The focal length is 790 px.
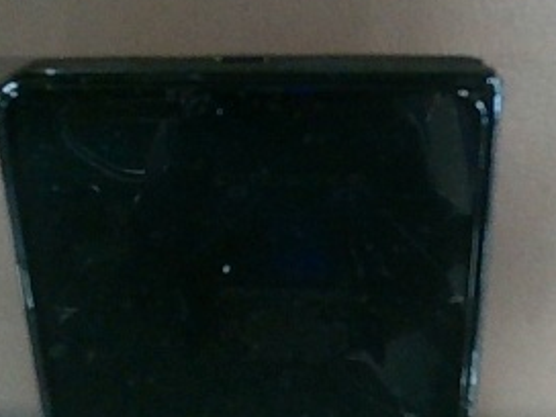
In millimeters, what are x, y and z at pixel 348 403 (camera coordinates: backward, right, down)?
(-128, 11, 31)

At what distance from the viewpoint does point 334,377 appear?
0.126 metres

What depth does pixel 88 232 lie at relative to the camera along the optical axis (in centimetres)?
12.1

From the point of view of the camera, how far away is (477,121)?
0.108m

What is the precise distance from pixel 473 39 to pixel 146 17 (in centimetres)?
4.9

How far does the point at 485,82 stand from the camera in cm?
10.7

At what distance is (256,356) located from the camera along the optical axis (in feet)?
0.414

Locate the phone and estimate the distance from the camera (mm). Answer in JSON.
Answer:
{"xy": [254, 342], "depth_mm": 125}

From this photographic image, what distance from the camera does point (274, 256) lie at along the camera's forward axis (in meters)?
0.119

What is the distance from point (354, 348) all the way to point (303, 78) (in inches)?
1.71

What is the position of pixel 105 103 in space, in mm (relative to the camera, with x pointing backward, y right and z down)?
(-113, -24, -15)

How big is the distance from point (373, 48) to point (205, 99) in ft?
0.090

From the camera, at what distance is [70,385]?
0.132 meters

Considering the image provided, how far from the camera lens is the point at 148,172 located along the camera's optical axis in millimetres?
116

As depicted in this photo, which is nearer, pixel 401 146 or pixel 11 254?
pixel 401 146

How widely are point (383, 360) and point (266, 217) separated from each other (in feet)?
0.098
